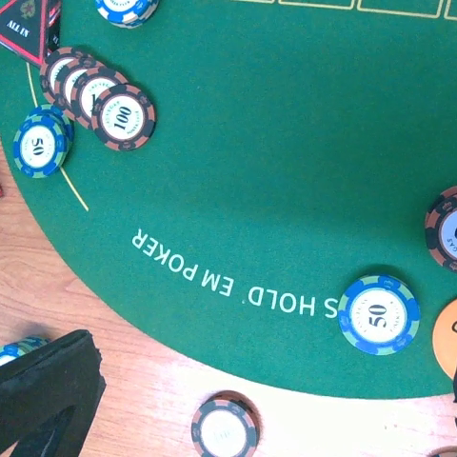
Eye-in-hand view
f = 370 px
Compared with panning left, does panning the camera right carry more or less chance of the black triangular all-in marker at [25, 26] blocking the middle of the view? less
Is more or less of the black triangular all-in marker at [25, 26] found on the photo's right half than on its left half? less
